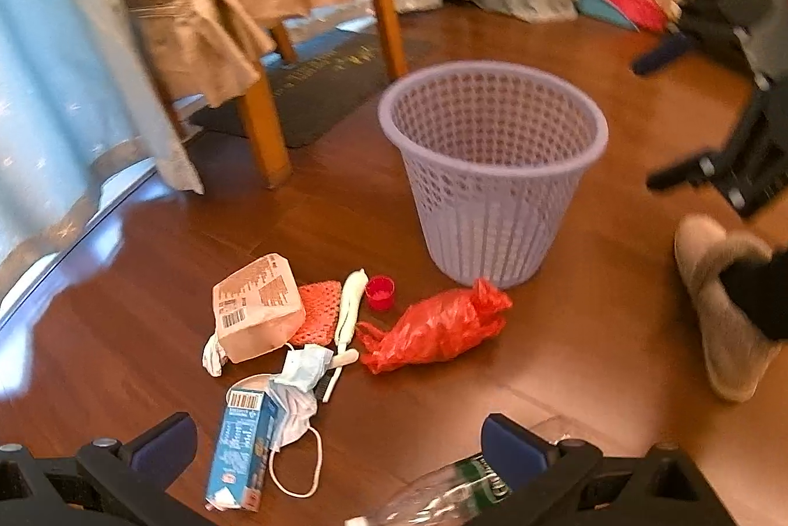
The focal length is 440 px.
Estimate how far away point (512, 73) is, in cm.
45.2
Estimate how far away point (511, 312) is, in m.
0.503
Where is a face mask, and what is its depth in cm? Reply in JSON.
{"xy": [299, 401], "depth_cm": 45.9}
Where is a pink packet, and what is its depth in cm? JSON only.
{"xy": [256, 305], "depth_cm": 47.2}
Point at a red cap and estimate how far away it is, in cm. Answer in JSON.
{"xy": [380, 294], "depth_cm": 54.0}
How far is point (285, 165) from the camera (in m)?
0.709
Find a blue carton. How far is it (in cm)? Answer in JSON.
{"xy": [241, 448], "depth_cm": 40.8}
